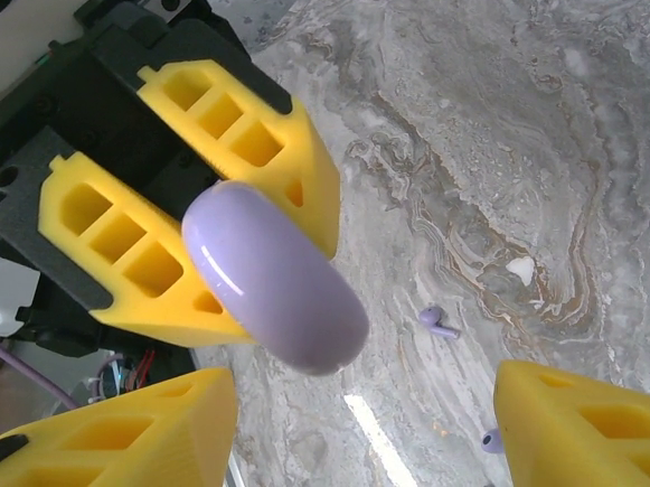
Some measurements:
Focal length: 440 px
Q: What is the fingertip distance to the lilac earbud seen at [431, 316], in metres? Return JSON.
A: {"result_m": 0.244}
